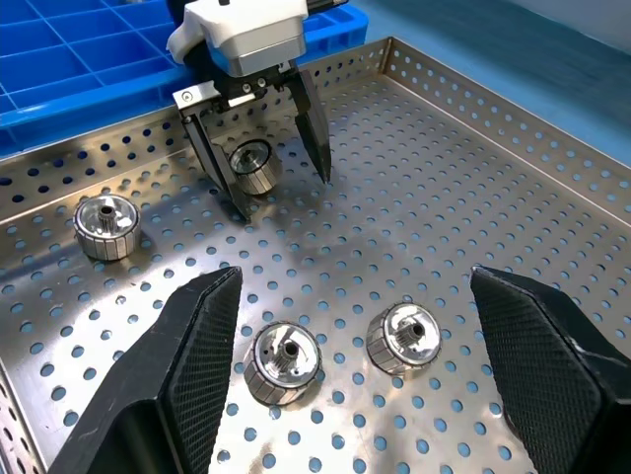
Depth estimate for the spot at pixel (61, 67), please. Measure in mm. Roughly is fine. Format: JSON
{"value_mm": 317}
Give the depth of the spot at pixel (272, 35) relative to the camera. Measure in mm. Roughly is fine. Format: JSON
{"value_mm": 176}
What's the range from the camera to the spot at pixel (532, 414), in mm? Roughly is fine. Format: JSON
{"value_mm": 74}
